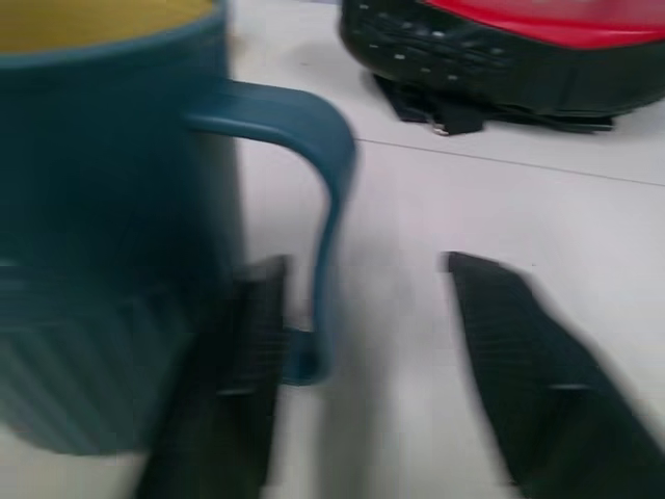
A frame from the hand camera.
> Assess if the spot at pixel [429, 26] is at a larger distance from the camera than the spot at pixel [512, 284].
Yes.
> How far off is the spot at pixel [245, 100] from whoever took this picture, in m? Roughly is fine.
0.07m.
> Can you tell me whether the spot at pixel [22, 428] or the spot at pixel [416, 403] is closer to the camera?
The spot at pixel [22, 428].
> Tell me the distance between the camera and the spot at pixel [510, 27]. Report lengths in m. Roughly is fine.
0.23m.
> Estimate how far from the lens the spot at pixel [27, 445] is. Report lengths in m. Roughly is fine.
0.11m.
